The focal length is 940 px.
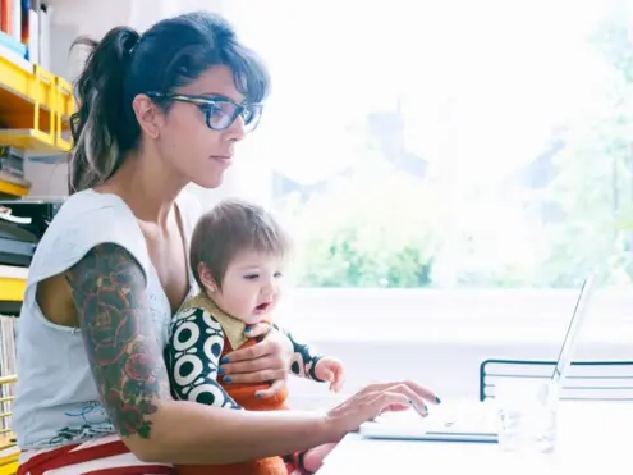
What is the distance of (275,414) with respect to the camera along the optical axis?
1.36 metres

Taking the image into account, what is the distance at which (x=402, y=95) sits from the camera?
3.23 metres

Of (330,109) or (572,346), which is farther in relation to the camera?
(330,109)

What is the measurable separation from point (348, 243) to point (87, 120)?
1.73 m

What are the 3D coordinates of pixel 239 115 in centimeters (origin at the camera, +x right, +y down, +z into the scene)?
(-13, -21, 160)

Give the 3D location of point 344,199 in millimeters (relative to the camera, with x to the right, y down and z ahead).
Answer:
(97, -133, 3251)

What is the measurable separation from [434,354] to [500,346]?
206mm

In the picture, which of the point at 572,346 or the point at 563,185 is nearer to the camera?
the point at 572,346

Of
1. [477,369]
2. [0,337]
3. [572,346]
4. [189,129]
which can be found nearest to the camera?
[572,346]

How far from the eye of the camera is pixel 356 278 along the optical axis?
3226mm

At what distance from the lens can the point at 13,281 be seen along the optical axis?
7.66ft

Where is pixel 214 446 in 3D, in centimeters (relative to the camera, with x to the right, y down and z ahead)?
(-14, 29, 130)

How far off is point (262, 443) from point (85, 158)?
62cm

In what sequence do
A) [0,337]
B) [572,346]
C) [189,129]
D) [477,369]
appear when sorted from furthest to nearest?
[477,369] → [0,337] → [189,129] → [572,346]

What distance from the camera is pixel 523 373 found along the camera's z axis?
280 cm

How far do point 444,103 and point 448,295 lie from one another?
2.15 ft

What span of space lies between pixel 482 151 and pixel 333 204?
1.77 feet

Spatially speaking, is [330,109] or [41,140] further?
[330,109]

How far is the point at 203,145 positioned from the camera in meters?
1.58

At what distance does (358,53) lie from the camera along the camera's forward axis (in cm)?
324

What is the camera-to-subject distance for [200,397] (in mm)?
1373

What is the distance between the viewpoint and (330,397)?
297cm

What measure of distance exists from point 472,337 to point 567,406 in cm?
118
